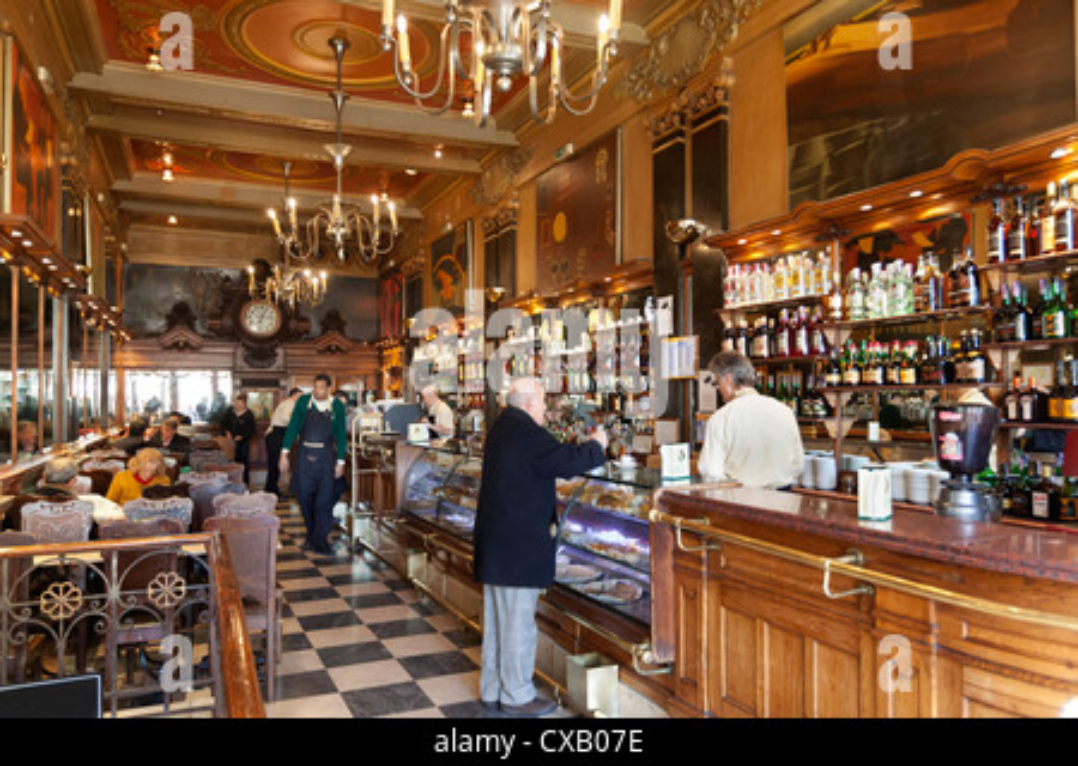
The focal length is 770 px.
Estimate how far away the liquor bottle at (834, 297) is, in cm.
533.2
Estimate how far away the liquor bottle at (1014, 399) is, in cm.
427.0
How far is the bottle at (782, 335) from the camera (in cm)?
582.4
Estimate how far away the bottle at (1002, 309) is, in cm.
430.1
